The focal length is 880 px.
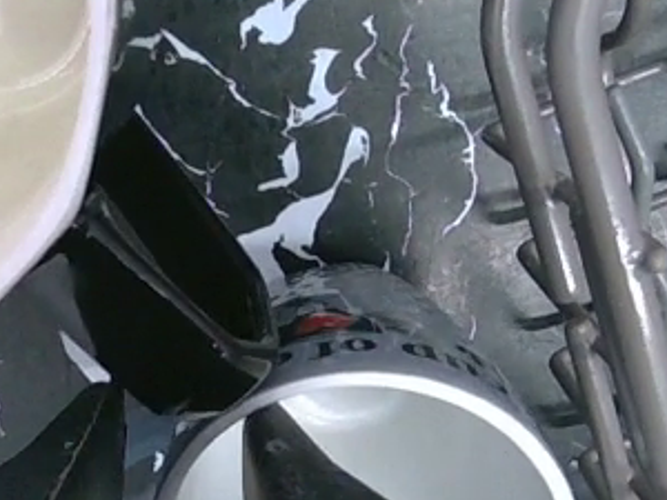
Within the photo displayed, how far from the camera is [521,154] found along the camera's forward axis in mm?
143

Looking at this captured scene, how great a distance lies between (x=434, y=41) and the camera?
0.661 feet

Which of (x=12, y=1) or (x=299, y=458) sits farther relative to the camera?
(x=12, y=1)

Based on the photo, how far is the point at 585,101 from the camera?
0.107 metres

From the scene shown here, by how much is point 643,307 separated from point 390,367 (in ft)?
0.120

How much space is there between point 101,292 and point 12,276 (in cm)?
2.1

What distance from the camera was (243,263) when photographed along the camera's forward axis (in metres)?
0.136

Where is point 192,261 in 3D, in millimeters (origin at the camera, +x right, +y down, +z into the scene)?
(-21, 2, 129)

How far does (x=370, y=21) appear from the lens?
199 millimetres

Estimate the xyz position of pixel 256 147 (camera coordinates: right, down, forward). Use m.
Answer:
(-0.018, -0.024, 0.206)

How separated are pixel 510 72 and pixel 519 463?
63mm

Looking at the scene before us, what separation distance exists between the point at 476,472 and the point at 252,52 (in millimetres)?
102

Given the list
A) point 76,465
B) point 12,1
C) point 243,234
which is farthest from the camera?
point 243,234

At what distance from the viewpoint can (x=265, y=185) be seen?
20.9 centimetres

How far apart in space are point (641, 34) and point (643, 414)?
0.362 feet

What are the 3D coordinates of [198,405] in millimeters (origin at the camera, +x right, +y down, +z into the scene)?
(-20, 23, 125)

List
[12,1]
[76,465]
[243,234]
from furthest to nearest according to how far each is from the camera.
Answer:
[243,234]
[12,1]
[76,465]

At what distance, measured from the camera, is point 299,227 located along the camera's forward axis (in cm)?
21.2

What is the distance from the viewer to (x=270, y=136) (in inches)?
8.08

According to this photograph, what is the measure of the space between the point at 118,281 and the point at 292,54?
0.101m

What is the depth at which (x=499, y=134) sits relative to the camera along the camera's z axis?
20.7cm

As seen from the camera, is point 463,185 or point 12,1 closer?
point 12,1
